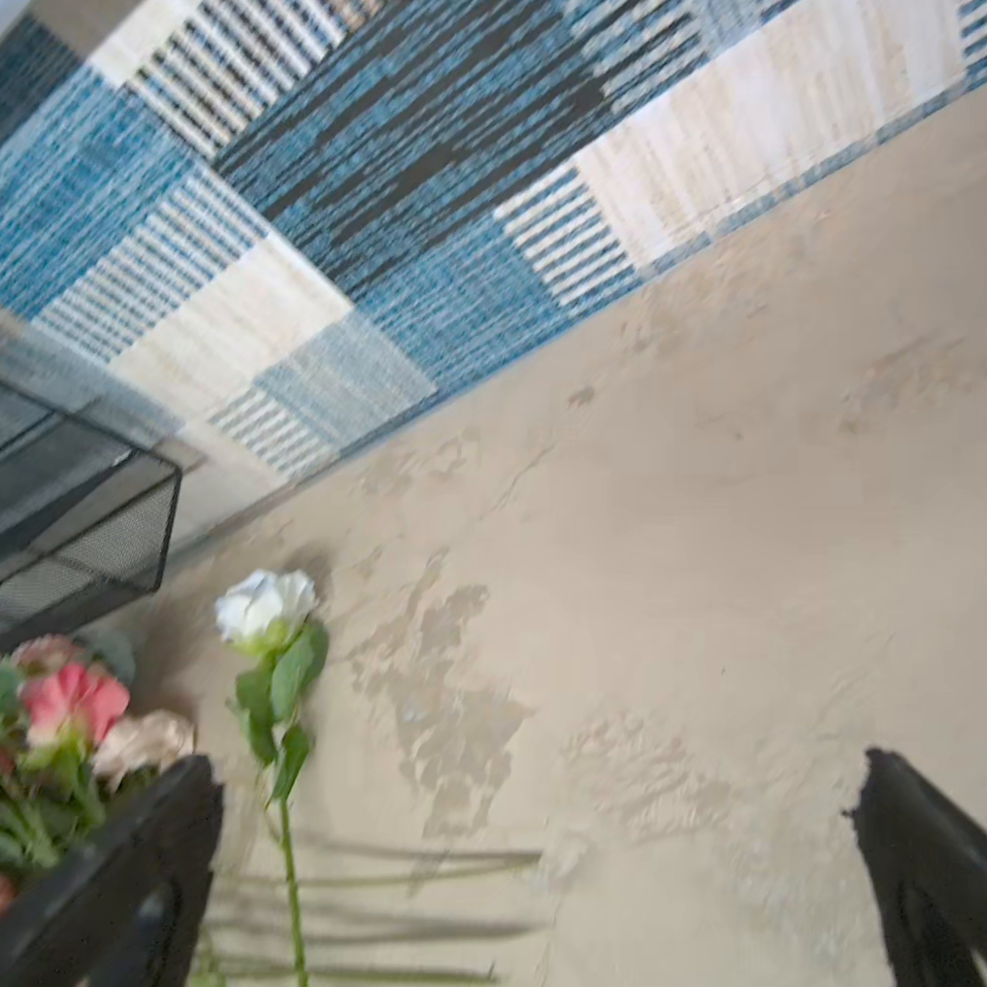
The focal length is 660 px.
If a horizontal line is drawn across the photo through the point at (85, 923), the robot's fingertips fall above it.
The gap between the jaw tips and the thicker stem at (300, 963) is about 37.0 centimetres.
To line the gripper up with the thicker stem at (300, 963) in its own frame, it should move 12.8 centimetres left and 31.9 centimetres down.
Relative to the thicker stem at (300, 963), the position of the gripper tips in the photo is higher.
